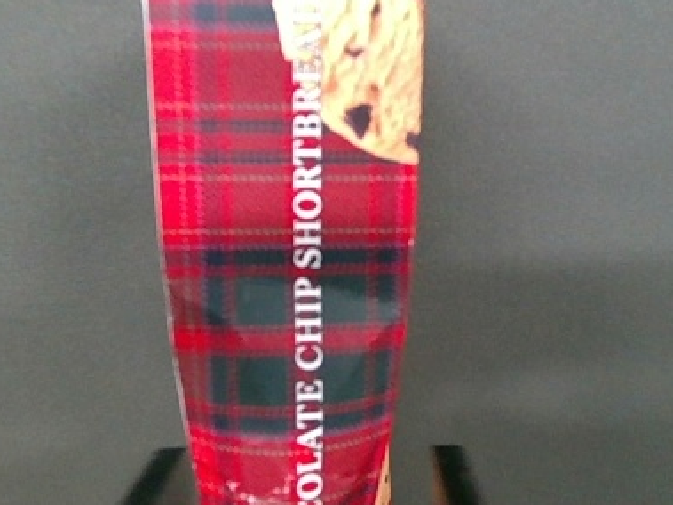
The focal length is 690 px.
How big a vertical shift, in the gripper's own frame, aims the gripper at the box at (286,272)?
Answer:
Up by 5.7 centimetres.
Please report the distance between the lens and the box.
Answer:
10.8 centimetres.
